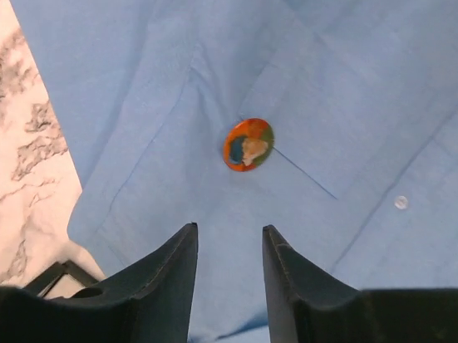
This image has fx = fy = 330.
Prompt: Depth to the button at (x=249, y=144), please.
Response: roughly 26.2 cm

Prompt: Could you estimate how far the blue cloth is from the camera?
Response: roughly 25.9 cm

Prompt: How wide do my fingers need to spread to hold the button at (x=249, y=144)?
Response: roughly 4.7 cm

